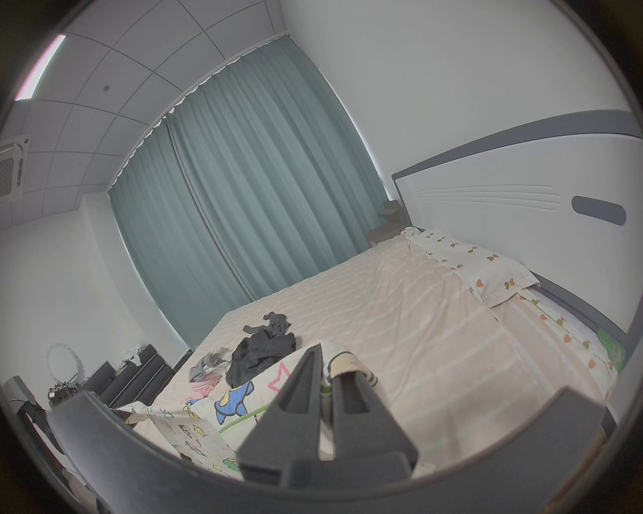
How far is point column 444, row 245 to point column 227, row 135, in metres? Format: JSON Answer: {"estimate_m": 1.99}
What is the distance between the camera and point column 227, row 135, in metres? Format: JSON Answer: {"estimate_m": 1.37}
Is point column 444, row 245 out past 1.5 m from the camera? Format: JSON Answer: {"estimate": false}
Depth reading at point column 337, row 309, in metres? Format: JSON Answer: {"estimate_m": 0.82}
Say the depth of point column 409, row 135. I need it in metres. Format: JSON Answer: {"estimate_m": 0.72}
